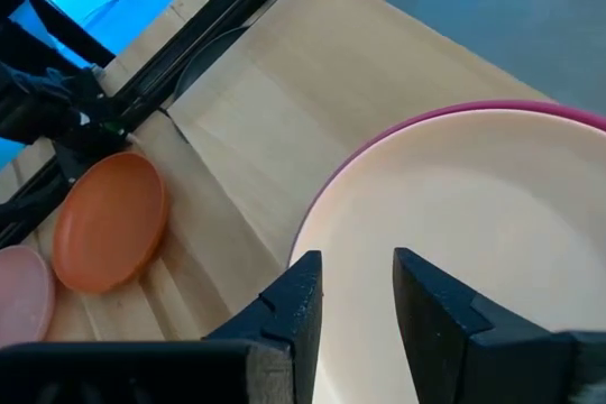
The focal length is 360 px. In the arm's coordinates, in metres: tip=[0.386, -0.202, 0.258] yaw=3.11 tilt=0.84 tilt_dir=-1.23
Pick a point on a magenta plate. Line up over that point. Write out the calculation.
Magenta plate: at (406, 125)
Spot straight below the gripper: (418, 310)
Gap right in the picture ≈ 0.010 m (measured in the arm's xy plane; from this camera angle, the point appears left of the landing spot)
Gap up in the picture ≈ 0.092 m
Picture right, in the arm's axes = (cos(yaw), sin(yaw)) = (cos(3.11), sin(3.11)) = (-1.000, 0.032)
Picture up, in the arm's axes = (-sin(yaw), cos(yaw)) = (-0.032, -1.000)
Move = gap right * picture right + gap up * picture up = 0.010 * (-1.000, 0.032) + 0.092 * (-0.032, -1.000) = (-0.013, -0.092) m
Goal = tip + move = (0.386, -0.202) + (-0.013, -0.092) = (0.373, -0.294) m
Distance to move = sqrt((-0.013)^2 + (-0.092)^2) = 0.093 m
Lined up before the move (within 0.02 m)? 0.093 >= 0.02, so no
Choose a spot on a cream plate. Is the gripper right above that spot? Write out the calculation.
Cream plate: at (496, 202)
Spot straight below the gripper: (418, 310)
Gap right in the picture ≈ 0.049 m
Gap up in the picture ≈ 0.048 m
Picture right, in the arm's axes = (cos(yaw), sin(yaw)) = (cos(3.11), sin(3.11)) = (-1.000, 0.032)
Picture up, in the arm's axes = (-sin(yaw), cos(yaw)) = (-0.032, -1.000)
Move = gap right * picture right + gap up * picture up = 0.049 * (-1.000, 0.032) + 0.048 * (-0.032, -1.000) = (-0.051, -0.046) m
Goal = tip + move = (0.386, -0.202) + (-0.051, -0.046) = (0.335, -0.248) m
Distance to move = sqrt((-0.051)^2 + (-0.046)^2) = 0.069 m
Lined up (within 0.02 m)? 0.069 >= 0.02, so no
